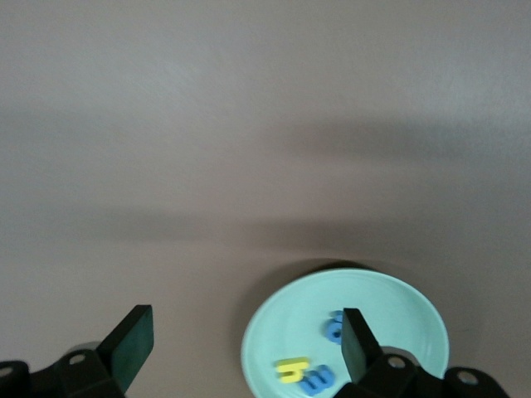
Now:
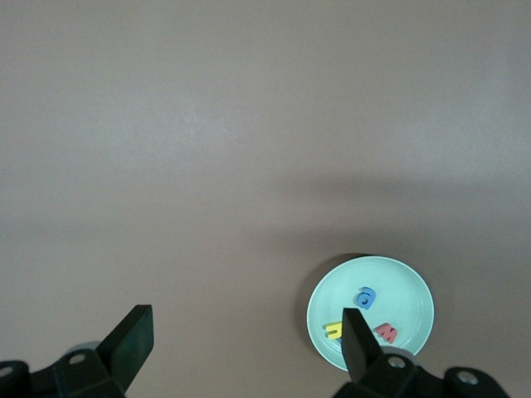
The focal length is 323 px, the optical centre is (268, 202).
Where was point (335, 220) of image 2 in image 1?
[294, 206]
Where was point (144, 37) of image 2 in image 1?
out of view
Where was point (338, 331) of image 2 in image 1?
[296, 372]
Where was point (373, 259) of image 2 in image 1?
[354, 273]
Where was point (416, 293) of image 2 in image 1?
[421, 325]
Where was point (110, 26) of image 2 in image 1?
out of view
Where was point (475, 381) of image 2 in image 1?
on the gripper
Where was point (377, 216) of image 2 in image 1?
[364, 202]
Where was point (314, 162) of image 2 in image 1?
[258, 107]
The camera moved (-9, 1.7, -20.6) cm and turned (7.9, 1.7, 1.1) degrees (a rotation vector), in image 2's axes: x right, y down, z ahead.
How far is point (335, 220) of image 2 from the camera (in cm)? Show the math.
In image 1: (294, 206)
Lens distortion: small
With the camera's turn undone = (294, 206) rotated by (-7.9, -1.7, -1.1) degrees = (285, 250)
Parallax in x = 285 - 335 = -50 px
Pixels from centre = 285 - 268 = 17 px
Depth = (focal length * move right - pixels from centre * move ahead) / parallax = (323 * (-9) - 17 * (-20.6)) / (-50) = (-2907 - (-350.2)) / (-50) = -2556.8 / (-50) = 51.1 cm
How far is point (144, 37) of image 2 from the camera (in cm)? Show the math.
In image 1: out of view, so can't triangulate
Depth by eye ≈ 47.4 cm
